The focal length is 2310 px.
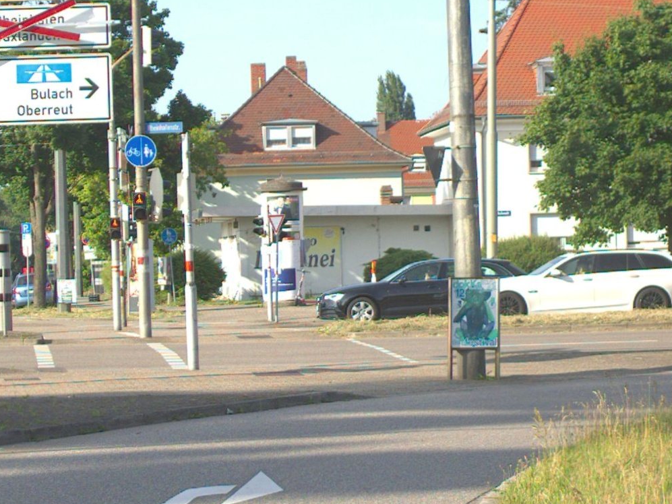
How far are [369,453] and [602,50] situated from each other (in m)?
54.7

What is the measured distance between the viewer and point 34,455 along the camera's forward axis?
1927 centimetres

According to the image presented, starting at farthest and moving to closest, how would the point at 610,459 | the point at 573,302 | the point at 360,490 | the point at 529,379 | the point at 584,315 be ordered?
1. the point at 573,302
2. the point at 584,315
3. the point at 529,379
4. the point at 360,490
5. the point at 610,459

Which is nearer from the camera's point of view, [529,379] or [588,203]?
[529,379]

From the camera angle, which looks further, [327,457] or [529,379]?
[529,379]

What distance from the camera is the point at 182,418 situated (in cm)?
2229

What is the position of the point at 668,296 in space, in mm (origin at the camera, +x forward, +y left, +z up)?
(47376, -6791, -897)

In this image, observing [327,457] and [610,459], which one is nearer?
[610,459]

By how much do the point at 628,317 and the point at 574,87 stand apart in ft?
99.5

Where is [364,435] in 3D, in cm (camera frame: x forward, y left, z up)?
(2041, -26, -161)

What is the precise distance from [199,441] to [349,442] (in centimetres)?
131

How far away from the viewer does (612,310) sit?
43708mm

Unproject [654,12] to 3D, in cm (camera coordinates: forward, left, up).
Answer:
(7245, -989, 741)

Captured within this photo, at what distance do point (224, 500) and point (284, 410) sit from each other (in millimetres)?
8637

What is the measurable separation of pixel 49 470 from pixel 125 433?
3295 millimetres

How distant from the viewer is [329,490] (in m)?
15.8

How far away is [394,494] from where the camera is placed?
15408 millimetres

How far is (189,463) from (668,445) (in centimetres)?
395

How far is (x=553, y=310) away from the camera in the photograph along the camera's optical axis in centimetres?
4427

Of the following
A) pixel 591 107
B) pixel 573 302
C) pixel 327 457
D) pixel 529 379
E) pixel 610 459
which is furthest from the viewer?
pixel 591 107

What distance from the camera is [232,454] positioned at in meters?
18.8

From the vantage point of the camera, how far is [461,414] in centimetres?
2273

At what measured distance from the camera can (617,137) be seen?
232 ft
